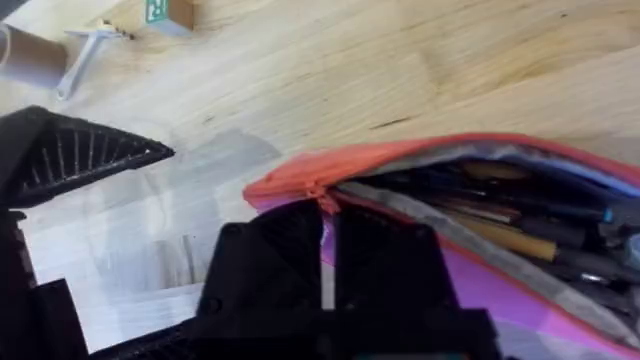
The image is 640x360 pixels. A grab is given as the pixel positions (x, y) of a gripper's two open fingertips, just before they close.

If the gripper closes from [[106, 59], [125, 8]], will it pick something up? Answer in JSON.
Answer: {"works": true}

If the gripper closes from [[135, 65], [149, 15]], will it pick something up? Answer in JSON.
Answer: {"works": false, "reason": "misses"}

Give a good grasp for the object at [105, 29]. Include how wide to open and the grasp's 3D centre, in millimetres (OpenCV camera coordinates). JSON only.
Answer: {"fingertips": [[103, 46], [109, 20]], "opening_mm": 30, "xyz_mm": [-248, -161, 416]}

